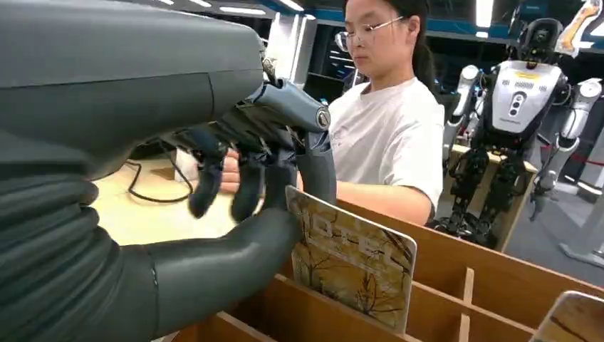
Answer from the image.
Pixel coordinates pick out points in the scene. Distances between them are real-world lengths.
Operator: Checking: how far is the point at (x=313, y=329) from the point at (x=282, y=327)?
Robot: The distance from the point at (x=313, y=329) to the point at (x=282, y=327) is 0.016 m.
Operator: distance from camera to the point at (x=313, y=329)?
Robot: From the viewpoint of this photo, the point at (x=313, y=329) is 0.128 m away.
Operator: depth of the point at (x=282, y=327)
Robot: The distance between the camera and the point at (x=282, y=327) comes out to 0.137 m.
